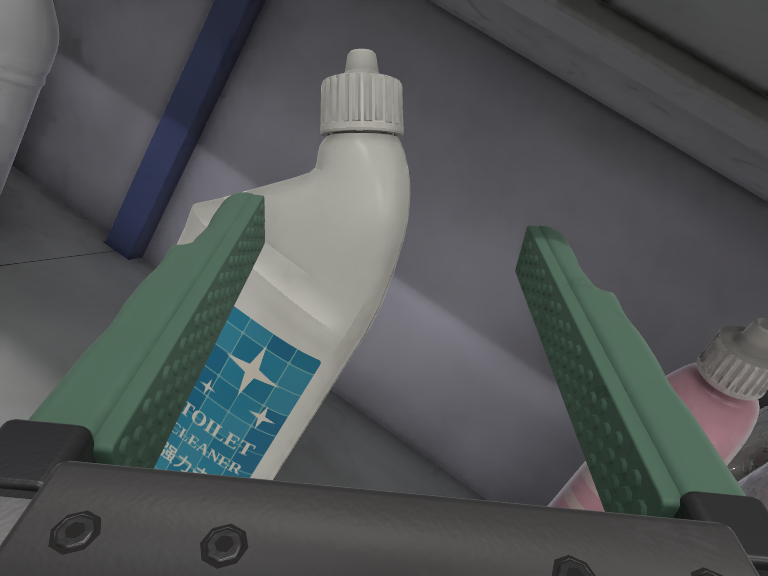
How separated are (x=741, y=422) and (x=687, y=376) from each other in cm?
3.1

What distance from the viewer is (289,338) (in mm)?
210

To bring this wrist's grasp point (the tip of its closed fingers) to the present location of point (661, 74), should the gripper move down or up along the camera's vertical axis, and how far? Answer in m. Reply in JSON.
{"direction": "up", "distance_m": 0.084}

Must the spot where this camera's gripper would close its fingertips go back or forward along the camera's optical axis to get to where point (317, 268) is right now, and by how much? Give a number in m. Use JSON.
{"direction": "forward", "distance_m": 0.039}

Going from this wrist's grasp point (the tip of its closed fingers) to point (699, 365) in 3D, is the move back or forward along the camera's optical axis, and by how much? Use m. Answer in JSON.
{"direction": "forward", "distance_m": 0.106}

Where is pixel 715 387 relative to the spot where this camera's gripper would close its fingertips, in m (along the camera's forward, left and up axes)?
(0.098, -0.163, -0.067)

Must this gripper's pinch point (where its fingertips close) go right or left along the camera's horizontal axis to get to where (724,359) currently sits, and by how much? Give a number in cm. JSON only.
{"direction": "right", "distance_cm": 16.3}

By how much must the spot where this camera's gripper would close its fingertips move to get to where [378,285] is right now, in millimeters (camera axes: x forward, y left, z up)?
(44, 5, -16)

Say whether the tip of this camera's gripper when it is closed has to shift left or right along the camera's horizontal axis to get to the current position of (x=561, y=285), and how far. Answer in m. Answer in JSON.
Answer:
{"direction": "right", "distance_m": 0.041}

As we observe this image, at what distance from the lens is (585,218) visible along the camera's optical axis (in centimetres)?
42.3

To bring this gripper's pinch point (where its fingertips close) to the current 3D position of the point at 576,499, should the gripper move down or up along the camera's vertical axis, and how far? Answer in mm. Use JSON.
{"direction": "down", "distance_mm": 129}

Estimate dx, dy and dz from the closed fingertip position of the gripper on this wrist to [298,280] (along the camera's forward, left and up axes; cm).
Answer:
(4.0, 3.7, -1.4)

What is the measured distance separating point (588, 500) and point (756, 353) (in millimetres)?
109

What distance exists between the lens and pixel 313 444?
410 millimetres

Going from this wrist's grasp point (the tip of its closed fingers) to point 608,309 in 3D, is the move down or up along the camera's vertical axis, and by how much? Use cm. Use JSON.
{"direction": "down", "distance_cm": 2.2}

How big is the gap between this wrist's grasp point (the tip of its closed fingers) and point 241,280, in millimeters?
50

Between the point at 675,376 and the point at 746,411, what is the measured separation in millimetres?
35

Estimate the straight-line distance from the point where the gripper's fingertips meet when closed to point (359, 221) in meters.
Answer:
0.04

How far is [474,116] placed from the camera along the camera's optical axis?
1.411 feet

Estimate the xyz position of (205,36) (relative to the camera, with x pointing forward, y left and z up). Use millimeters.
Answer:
(451, 152, 214)
